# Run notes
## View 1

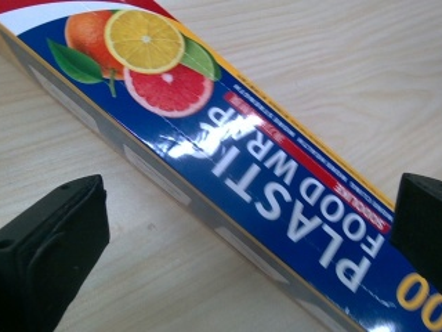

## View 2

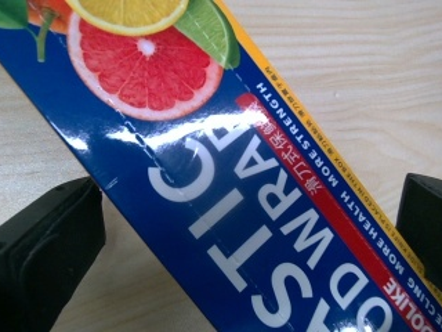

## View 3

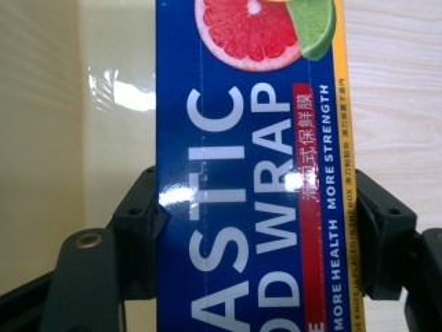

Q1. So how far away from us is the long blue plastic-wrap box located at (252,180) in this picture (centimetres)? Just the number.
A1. 8.1

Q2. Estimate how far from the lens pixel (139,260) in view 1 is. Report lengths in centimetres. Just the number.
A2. 14.3

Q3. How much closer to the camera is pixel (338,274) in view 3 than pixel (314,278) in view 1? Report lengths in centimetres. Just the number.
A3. 2.9

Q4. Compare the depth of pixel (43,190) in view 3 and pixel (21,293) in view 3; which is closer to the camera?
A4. pixel (21,293) in view 3

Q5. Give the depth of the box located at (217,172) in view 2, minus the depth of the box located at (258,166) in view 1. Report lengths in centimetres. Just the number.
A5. -5.0

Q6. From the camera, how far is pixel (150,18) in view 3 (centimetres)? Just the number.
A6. 27.9

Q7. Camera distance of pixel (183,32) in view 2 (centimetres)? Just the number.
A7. 6.8

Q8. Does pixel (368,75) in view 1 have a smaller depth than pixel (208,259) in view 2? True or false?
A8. False

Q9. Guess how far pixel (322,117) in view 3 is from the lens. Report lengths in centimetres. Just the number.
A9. 8.4

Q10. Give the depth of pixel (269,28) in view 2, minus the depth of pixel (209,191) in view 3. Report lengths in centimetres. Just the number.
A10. 6.1

